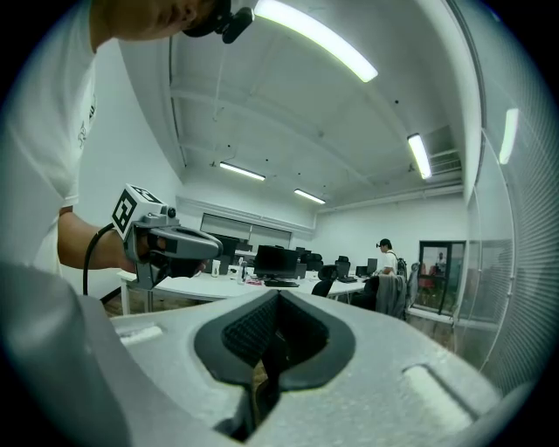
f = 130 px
What depth would a depth sensor at the camera report for point (177, 168)?
A: 11.2 ft
B: 5.5 ft
=> A
Check whether the distance from the camera to the desk at (210, 284) exceeds 2 ft.
A: No
B: Yes
=> B
Need the camera-distance difference: point (197, 226) minus point (177, 201).
A: 2.9 ft
B: 2.0 ft
=> B
Camera-to-point (217, 282) range?
A: 8.1 ft
B: 4.4 ft
=> B
Which one's nearer, point (341, 269) or point (399, 202)?
A: point (399, 202)
B: point (341, 269)
=> B
So how far away from us is point (286, 278) in this picture?
A: 6.6 ft
B: 4.5 ft
C: 9.8 ft
=> A
Let me check the distance from point (177, 168) to the desk at (210, 284).
A: 13.7 ft
B: 7.0 ft
=> A
Can you measure point (217, 282) to point (341, 269)?
A: 4.4 ft
B: 7.7 ft
=> B
